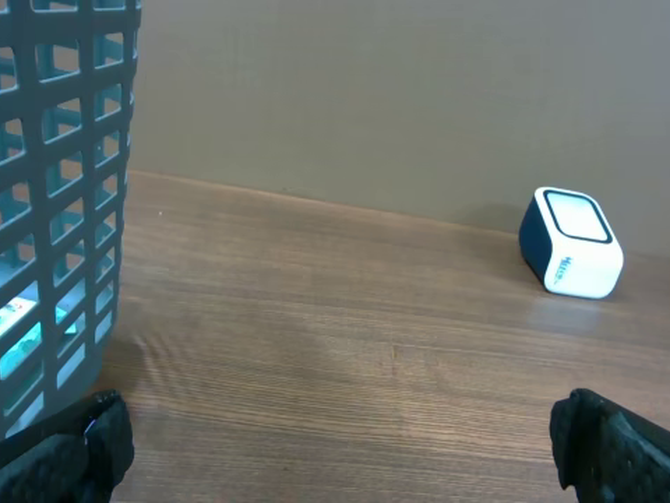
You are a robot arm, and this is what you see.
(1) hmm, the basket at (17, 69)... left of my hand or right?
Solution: left
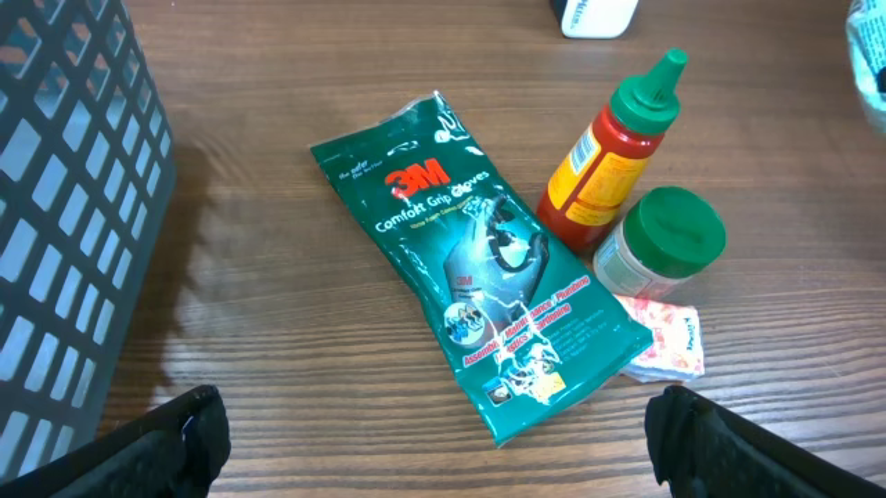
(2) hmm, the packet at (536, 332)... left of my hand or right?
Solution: right
